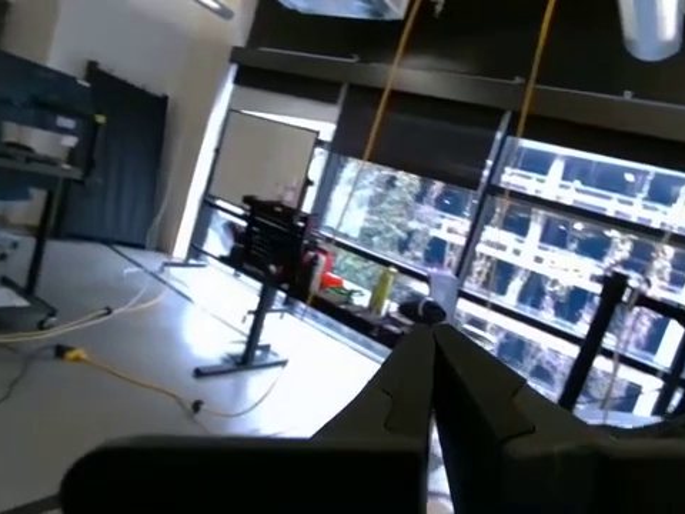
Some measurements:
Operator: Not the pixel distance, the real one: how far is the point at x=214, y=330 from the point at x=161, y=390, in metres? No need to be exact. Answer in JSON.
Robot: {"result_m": 1.1}
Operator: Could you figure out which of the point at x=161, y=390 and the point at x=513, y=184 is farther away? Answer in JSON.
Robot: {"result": "point at x=513, y=184"}
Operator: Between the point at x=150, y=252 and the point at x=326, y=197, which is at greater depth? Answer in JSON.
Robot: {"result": "point at x=150, y=252"}
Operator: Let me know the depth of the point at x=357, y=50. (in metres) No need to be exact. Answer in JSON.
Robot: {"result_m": 4.1}
